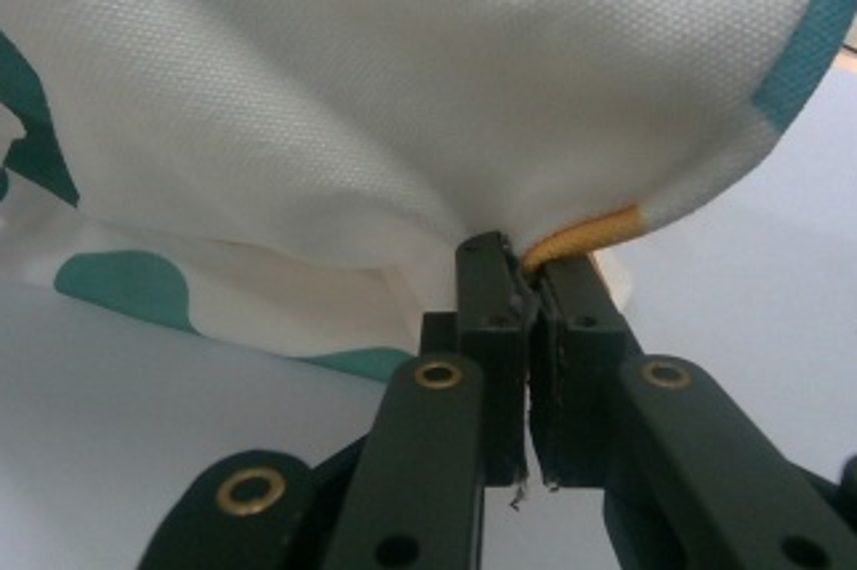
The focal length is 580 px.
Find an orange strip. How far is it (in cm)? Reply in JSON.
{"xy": [581, 233], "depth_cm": 10.0}
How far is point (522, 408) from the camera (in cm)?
8.3
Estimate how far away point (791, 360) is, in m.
0.213
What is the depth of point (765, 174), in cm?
28.3
